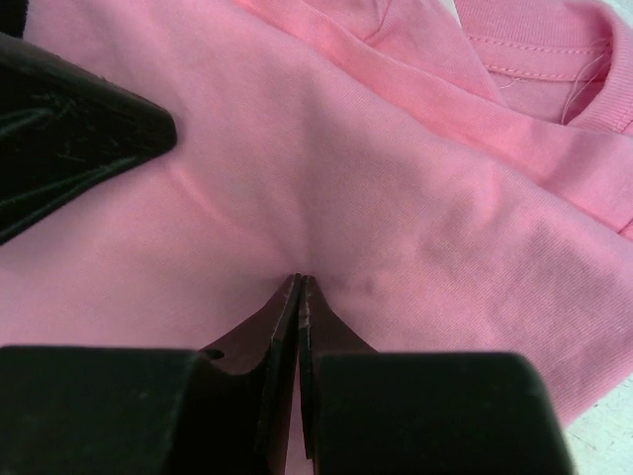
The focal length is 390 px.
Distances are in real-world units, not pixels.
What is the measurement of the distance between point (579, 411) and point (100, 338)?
16.5 cm

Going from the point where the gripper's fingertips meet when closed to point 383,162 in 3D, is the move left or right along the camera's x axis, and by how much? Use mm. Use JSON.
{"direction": "right", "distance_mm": 27}

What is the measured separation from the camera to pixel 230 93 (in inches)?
4.80

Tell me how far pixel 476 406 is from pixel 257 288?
0.115 m

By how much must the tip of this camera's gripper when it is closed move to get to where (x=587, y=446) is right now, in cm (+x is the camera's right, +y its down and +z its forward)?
(12.0, 6.9, 1.2)

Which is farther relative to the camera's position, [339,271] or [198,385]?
[339,271]

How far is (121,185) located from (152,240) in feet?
0.070

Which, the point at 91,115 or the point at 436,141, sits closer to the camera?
the point at 91,115

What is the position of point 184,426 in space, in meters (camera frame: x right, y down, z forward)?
(-0.011, 0.015, 0.031)

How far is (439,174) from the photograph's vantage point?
0.118 metres

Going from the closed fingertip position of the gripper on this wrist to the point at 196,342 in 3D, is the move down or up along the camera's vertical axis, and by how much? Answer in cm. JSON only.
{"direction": "down", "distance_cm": 2.1}

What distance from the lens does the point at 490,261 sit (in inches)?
4.75

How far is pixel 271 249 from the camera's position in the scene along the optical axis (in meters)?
0.138

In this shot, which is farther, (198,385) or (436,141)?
(436,141)

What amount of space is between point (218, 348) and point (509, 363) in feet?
0.197

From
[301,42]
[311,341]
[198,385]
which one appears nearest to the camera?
[198,385]

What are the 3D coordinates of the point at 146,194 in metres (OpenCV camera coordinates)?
(-0.058, -0.017, 0.132)

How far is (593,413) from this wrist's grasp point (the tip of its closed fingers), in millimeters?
132

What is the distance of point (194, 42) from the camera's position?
0.392 ft

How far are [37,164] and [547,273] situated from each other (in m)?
0.145

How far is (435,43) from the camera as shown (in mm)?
125

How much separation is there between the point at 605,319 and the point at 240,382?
115 mm

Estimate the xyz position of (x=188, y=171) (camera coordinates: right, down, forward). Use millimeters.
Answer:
(-43, -24, 130)

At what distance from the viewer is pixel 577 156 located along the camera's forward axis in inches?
4.89

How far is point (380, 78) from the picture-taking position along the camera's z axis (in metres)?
0.126

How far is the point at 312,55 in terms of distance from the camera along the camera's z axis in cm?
11.9

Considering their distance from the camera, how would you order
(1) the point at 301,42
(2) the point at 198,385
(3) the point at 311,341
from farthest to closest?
(1) the point at 301,42, (3) the point at 311,341, (2) the point at 198,385
